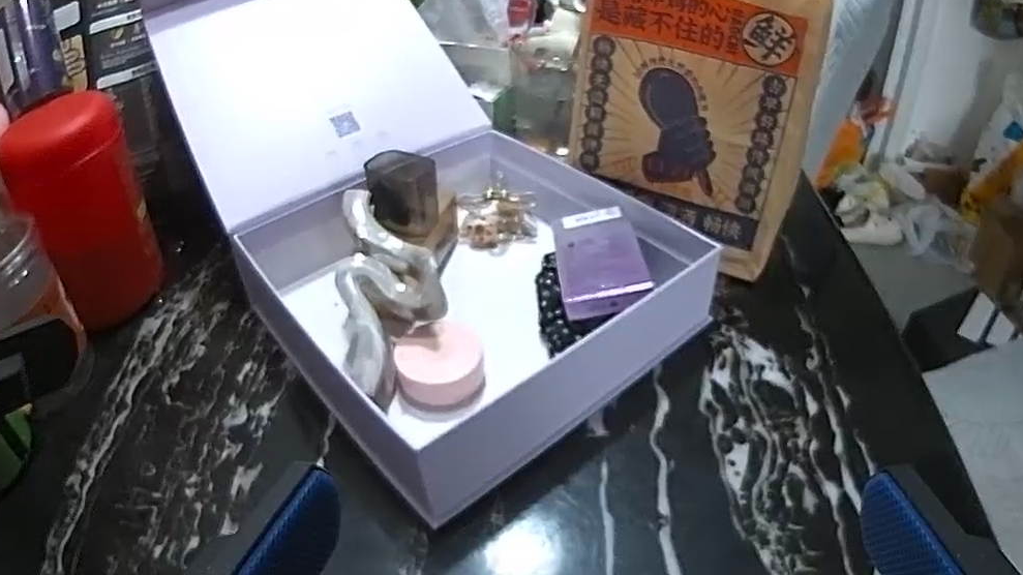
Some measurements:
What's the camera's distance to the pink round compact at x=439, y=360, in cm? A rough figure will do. 33 centimetres
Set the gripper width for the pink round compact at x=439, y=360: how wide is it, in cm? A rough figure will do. 5 centimetres
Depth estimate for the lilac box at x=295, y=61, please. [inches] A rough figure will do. 17 inches
